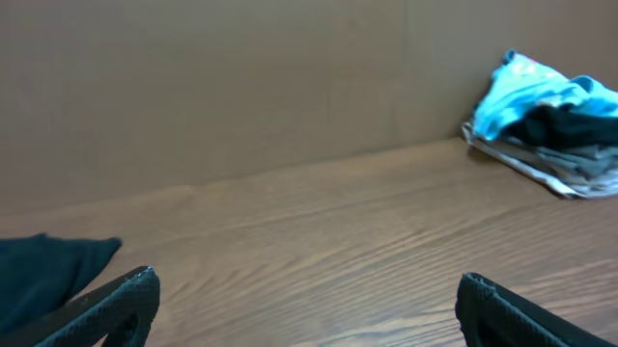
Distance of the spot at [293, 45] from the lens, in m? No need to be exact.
About 0.52 metres.
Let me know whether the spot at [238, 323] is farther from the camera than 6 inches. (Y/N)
Y
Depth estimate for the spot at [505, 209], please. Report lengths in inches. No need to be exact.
Looks like 19 inches.
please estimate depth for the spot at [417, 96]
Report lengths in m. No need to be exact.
I'd estimate 0.64 metres.
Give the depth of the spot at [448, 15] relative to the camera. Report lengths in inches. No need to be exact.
About 23 inches.
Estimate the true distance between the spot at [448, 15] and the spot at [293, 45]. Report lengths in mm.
That's roughly 300 millimetres.
